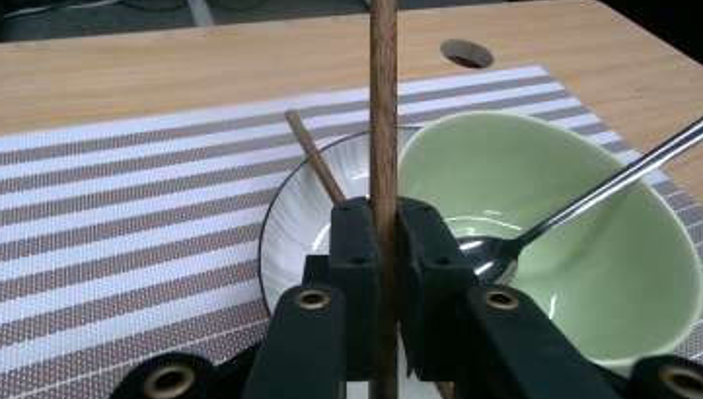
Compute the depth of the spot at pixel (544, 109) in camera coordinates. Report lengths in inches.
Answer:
13.8 in
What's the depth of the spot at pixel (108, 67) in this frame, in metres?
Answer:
0.305 m
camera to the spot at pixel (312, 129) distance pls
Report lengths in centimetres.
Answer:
29.2 cm
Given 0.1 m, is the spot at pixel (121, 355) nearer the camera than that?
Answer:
no
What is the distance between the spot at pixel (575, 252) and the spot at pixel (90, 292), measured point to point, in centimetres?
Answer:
23.5 cm
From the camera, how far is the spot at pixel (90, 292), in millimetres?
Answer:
192 mm
